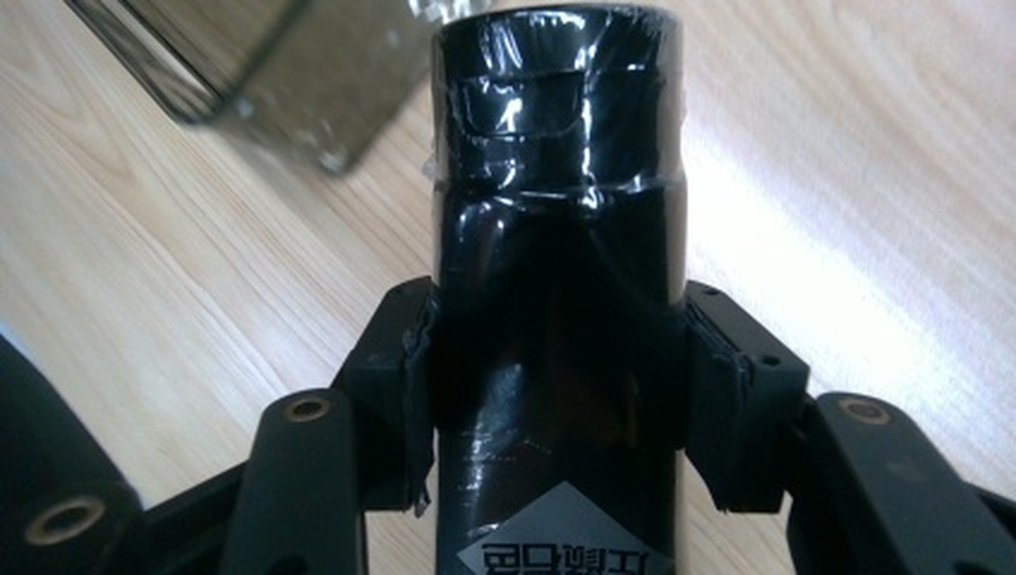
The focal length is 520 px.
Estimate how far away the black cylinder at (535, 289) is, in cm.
8.2
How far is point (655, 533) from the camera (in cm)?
7.9
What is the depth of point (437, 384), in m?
0.084
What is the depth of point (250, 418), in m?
0.222
